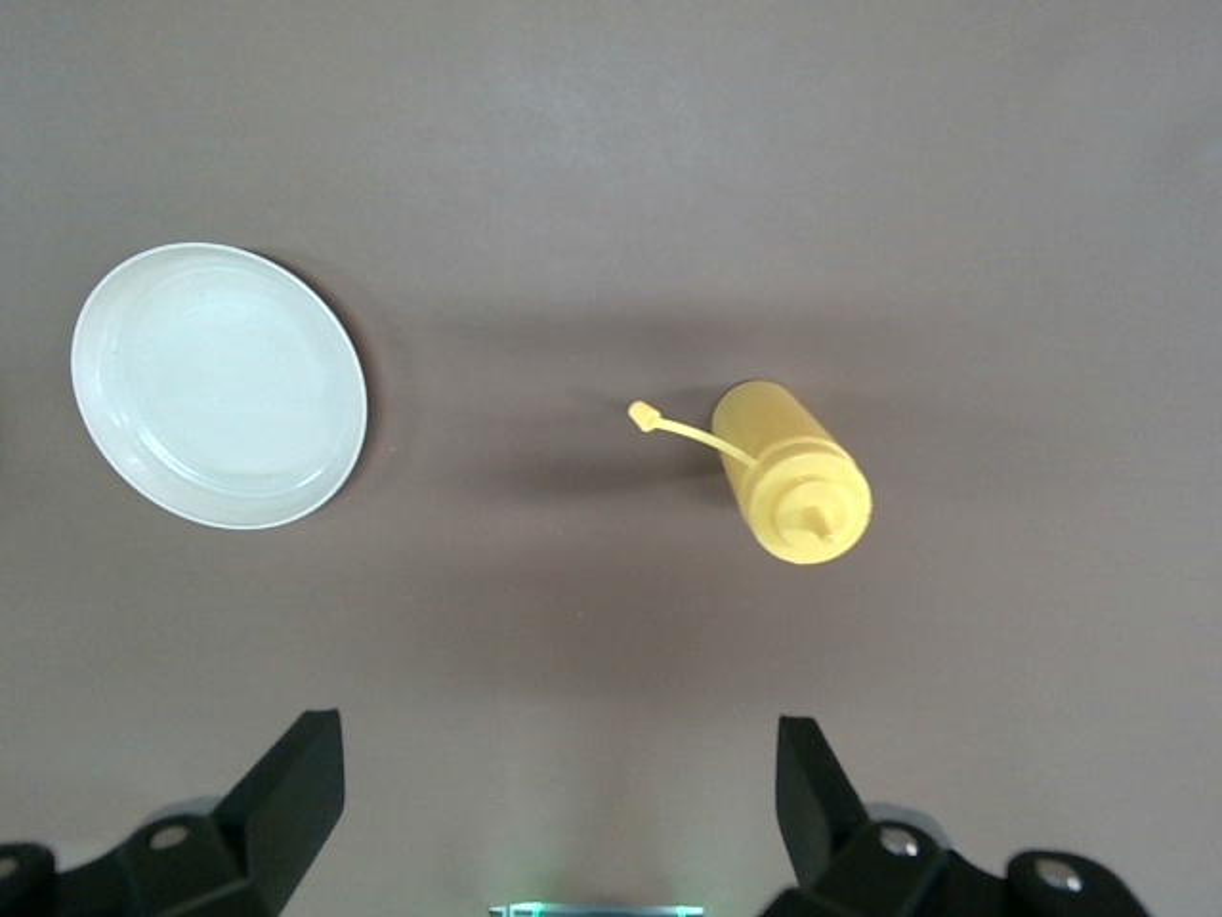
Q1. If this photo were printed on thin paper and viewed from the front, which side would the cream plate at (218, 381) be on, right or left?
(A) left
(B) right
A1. A

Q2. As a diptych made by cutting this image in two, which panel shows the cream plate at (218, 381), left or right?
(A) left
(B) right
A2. A

